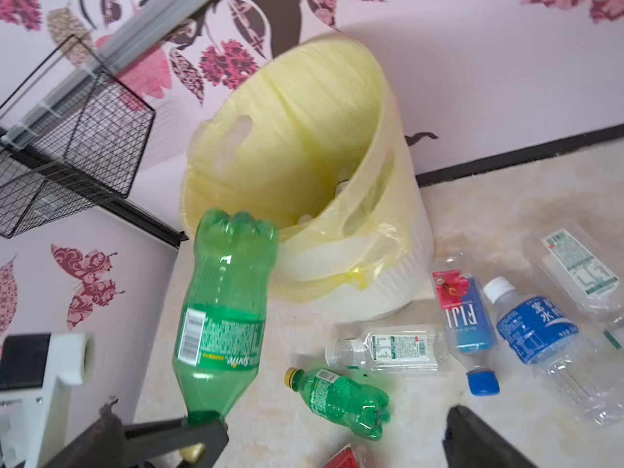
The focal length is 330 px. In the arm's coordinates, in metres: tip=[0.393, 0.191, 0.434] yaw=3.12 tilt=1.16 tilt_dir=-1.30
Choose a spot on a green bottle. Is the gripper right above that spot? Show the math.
Green bottle: at (217, 354)
Where the gripper would land: (477, 464)
Offset right in the image ≈ -0.091 m
Offset up in the image ≈ 0.050 m
Image right, in the arm's axes = (cos(yaw), sin(yaw)) = (cos(3.12), sin(3.12)) = (-1.000, 0.022)
Image up, in the arm's axes = (-sin(yaw), cos(yaw)) = (-0.022, -1.000)
Move = offset right * image right + offset up * image up = -0.091 * (-1.000, 0.022) + 0.050 * (-0.022, -1.000) = (0.090, -0.052) m
Target = tip + move = (0.393, 0.191) + (0.090, -0.052) = (0.483, 0.139) m
Distance to move = sqrt(0.090^2 + (-0.052)^2) = 0.104 m
Lined up (within 0.02 m)? 0.104 >= 0.02, so no
